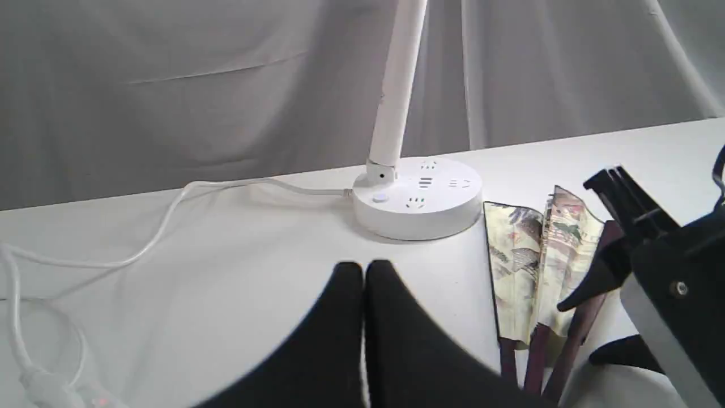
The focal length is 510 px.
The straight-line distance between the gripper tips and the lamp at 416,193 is 17.2 in.
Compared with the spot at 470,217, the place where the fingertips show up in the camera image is lower.
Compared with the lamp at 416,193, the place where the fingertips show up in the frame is lower.
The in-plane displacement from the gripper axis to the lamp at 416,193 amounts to 2.7 in right and 5.5 in down.
